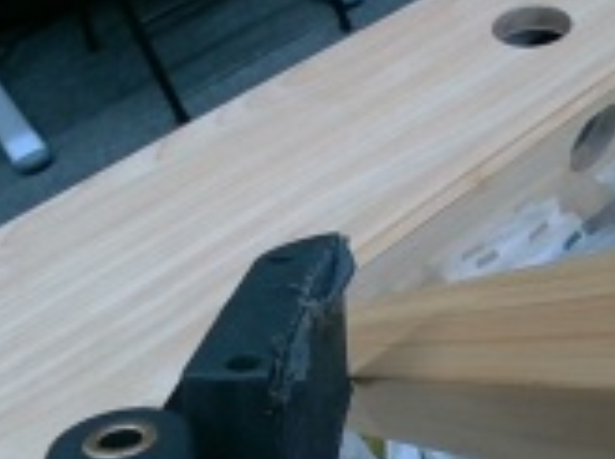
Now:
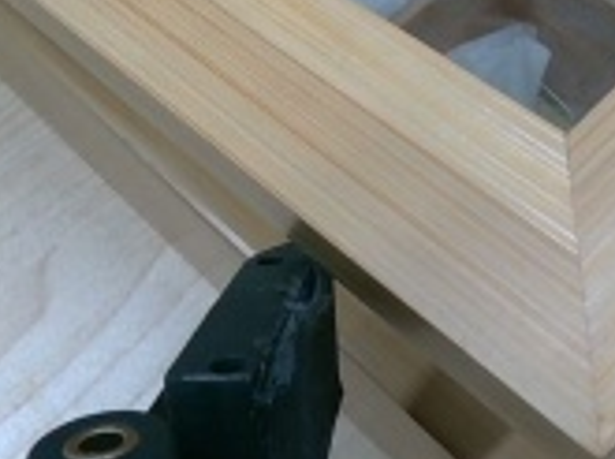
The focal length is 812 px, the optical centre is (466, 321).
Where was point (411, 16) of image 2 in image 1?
out of view
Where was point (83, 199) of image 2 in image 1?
out of view
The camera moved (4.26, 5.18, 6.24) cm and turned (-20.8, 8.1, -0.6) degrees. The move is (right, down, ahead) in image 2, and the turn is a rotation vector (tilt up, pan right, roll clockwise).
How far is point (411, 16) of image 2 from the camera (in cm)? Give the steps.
Same point in image 1: out of view, so can't triangulate
Estimated depth ≈ 14.9 cm
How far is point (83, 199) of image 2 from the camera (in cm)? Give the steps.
Same point in image 1: out of view, so can't triangulate
Estimated depth ≈ 21.1 cm
